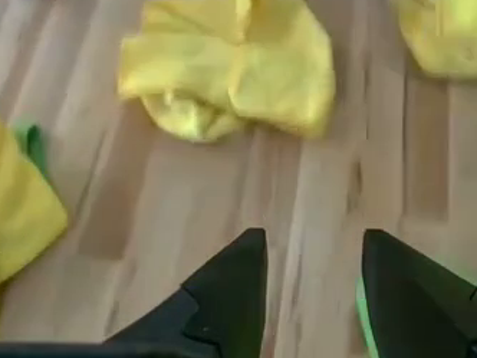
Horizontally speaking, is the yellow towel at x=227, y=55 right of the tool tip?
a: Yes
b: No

b

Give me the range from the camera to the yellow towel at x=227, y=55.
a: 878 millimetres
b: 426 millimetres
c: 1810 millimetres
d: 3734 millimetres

b

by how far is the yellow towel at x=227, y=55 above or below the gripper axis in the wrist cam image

11 millimetres up

